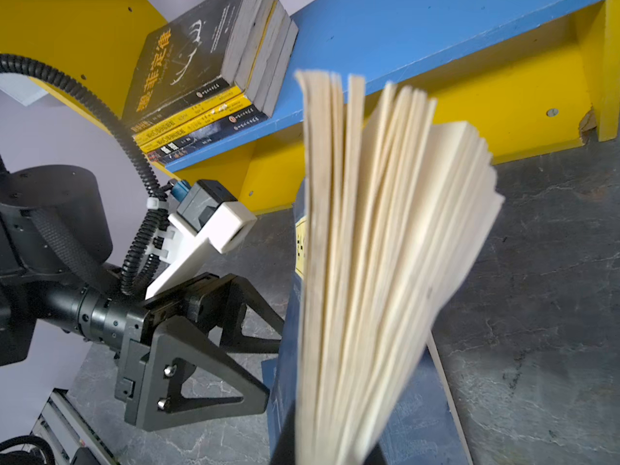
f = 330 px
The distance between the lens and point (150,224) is 0.205 m.
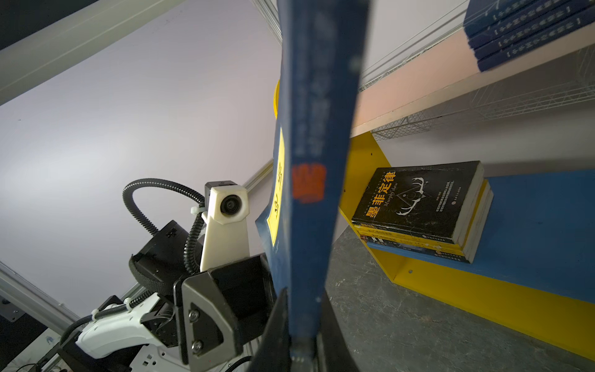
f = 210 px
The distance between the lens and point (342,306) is 0.587 m.
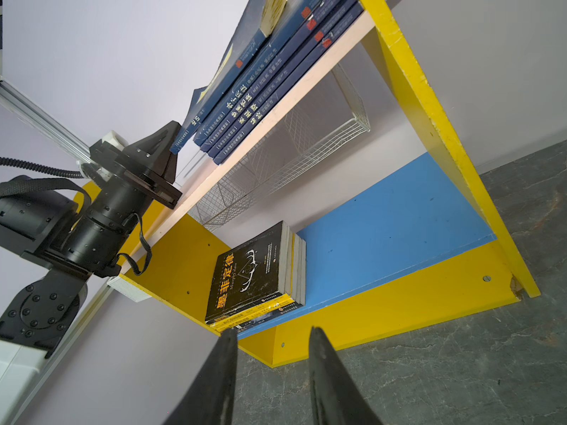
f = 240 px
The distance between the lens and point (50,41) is 0.541 m.
